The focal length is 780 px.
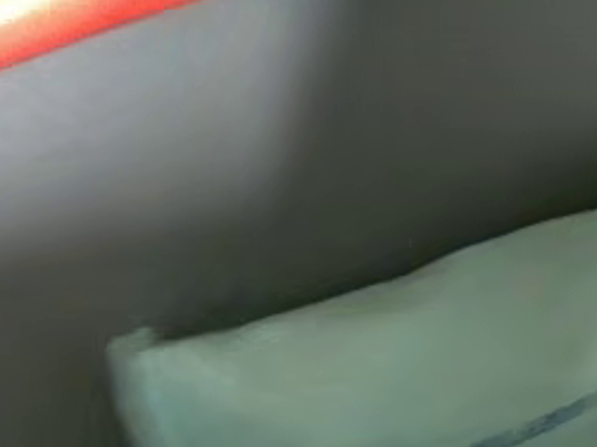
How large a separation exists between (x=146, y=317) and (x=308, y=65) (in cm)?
3.3

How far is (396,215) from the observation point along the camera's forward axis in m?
0.093

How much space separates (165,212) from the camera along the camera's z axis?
0.089 metres

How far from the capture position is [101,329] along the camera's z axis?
0.091 meters

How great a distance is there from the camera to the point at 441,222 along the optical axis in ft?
0.311

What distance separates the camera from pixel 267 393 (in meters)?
0.085

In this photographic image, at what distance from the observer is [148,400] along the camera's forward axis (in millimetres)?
92

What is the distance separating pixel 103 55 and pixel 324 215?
28 millimetres

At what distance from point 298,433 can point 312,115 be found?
3.5 centimetres

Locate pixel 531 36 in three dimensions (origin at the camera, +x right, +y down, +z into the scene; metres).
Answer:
(0.028, -0.022, 0.091)

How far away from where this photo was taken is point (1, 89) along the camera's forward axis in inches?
3.29

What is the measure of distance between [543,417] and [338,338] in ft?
0.083

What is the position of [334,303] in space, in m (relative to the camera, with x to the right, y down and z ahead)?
(0.004, 0.009, 0.090)

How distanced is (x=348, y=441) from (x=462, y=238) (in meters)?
0.029

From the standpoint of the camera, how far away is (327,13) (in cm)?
8.6

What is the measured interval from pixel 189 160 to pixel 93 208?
0.036 ft

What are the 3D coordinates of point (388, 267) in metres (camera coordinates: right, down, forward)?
(0.011, 0.005, 0.095)

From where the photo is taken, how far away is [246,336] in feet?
0.291
